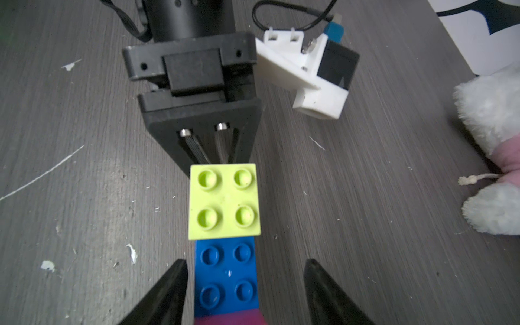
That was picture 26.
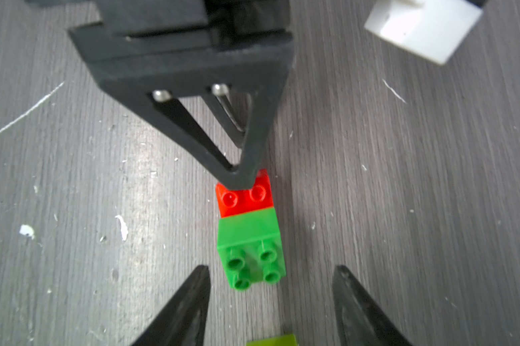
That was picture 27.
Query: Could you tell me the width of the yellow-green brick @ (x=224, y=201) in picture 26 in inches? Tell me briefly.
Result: 1.3 inches or so.
